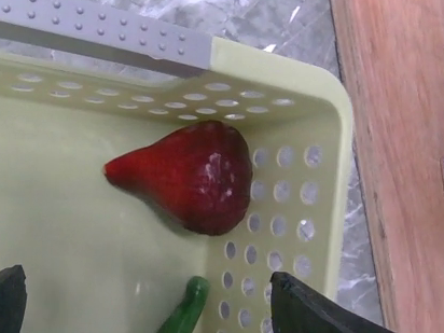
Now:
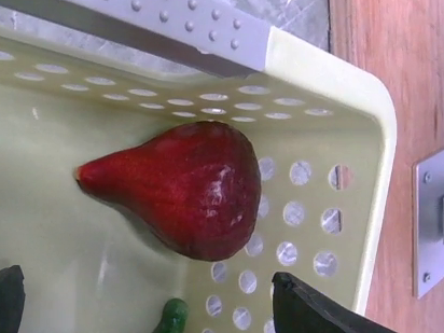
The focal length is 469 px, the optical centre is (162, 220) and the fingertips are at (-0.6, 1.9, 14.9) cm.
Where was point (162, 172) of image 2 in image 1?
[165, 161]
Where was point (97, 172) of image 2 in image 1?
[118, 166]
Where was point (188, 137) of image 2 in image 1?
[187, 133]
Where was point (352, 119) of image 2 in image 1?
[312, 105]
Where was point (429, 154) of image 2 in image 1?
out of view
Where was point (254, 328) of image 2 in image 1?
[257, 295]
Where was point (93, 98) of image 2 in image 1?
[113, 109]
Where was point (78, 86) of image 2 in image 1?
[96, 99]
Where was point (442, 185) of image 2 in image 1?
out of view
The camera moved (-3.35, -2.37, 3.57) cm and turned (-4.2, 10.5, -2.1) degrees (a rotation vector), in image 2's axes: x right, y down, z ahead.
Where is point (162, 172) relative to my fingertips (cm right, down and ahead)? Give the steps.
Same point in image 1: (165, 161)
Lens distortion: small
Corrected for the turn = (165, 161) rotated by (4.2, -10.5, 2.1) degrees = (81, 123)
Shift in x = 81 - 162 = -81 px
Pixels from centre = 81 - 162 = -81 px
Depth = (focal length * move right - pixels from centre * move ahead) / shift = (469 * (-3.35) - (-81) * 3.57) / (-81) = (-1571.15 - (-289.17)) / (-81) = -1281.98 / (-81) = 15.8 cm
Right of the camera = (x - centre x) * depth / focal length = (162 - 162) * 15.8 / 469 = 0.0 cm
Down from the camera = (y - centre y) * depth / focal length = (172 - 220) * 15.8 / 469 = -1.6 cm
Offset = (right, down, depth) - fingertips = (0.0, -1.6, 15.8) - (-0.6, 1.9, 14.9) = (0.6, -3.5, 0.9) cm
Would closing now pinch that exact spot? no
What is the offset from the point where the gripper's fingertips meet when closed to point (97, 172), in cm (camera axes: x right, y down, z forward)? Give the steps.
Same point in image 1: (118, 166)
Lens distortion: small
Corrected for the turn = (118, 166) rotated by (4.2, -10.5, 2.1) degrees = (30, 125)
Shift in x = 30 - 97 = -67 px
Pixels from centre = 30 - 162 = -132 px
Depth = (focal length * move right - pixels from centre * move ahead) / shift = (469 * (-3.35) - (-132) * 3.57) / (-67) = (-1571.15 - (-471.24)) / (-67) = -1099.91 / (-67) = 16.4 cm
Right of the camera = (x - centre x) * depth / focal length = (97 - 162) * 16.4 / 469 = -2.3 cm
Down from the camera = (y - centre y) * depth / focal length = (172 - 220) * 16.4 / 469 = -1.7 cm
Offset = (right, down, depth) - fingertips = (-2.3, -1.7, 16.4) - (-0.6, 1.9, 14.9) = (-1.7, -3.6, 1.5) cm
Would closing now pinch that exact spot? no
